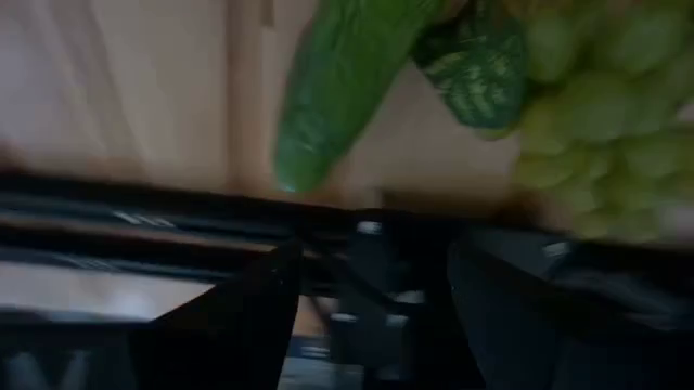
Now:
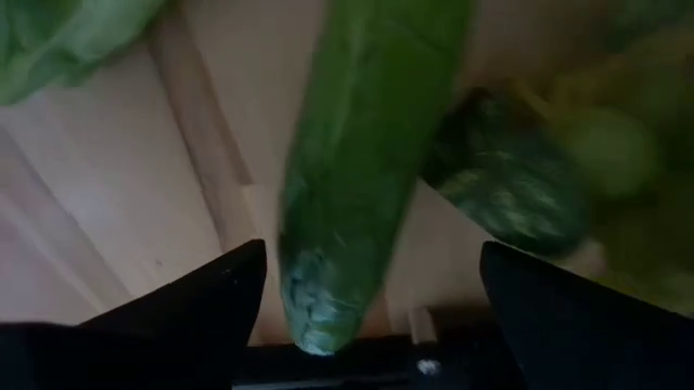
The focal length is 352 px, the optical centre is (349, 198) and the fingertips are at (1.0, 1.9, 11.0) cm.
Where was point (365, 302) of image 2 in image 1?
[337, 151]
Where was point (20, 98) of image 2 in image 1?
out of view
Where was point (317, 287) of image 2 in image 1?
[318, 115]
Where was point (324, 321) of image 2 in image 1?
[308, 149]
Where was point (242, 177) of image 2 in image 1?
[266, 19]
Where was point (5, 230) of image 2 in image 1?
out of view
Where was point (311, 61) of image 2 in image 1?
out of view
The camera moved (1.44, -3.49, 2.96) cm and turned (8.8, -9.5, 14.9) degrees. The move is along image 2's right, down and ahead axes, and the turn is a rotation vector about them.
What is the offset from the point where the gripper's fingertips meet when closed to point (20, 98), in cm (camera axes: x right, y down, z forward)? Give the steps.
Match in image 1: out of view, so can't triangulate
Depth by eye ≈ 9.0 cm
Right of the camera = (x - centre x) * depth / focal length = (20 - 349) * 9.0 / 352 = -8.4 cm
Down from the camera = (y - centre y) * depth / focal length = (98 - 198) * 9.0 / 352 = -2.6 cm
Offset = (right, down, depth) - fingertips = (-8.4, -2.6, 9.0) - (1.0, 1.9, 11.0) = (-9.4, -4.5, -2.0) cm
Would closing now pinch that exact spot? no
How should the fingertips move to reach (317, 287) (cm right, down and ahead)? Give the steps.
Match in image 1: (318, 115)
Lens distortion: small
With the camera's turn undone = (318, 115) rotated by (-8.8, 9.5, -14.9) degrees = (363, 173)
Disparity in y = 173 - 287 = -114 px
Pixels from centre = 173 - 198 = -25 px
Depth = (focal length * move down - pixels from centre * move ahead) / disparity = (352 * (-3.49) - (-25) * 2.96) / (-114) = (-1228.48 - (-74)) / (-114) = -1154.48 / (-114) = 10.1 cm
Right of the camera = (x - centre x) * depth / focal length = (317 - 349) * 10.1 / 352 = -0.9 cm
Down from the camera = (y - centre y) * depth / focal length = (287 - 198) * 10.1 / 352 = 2.6 cm
Offset = (right, down, depth) - fingertips = (-0.9, 2.6, 10.1) - (1.0, 1.9, 11.0) = (-1.9, 0.7, -0.9) cm
Would closing now pinch that exact spot? yes
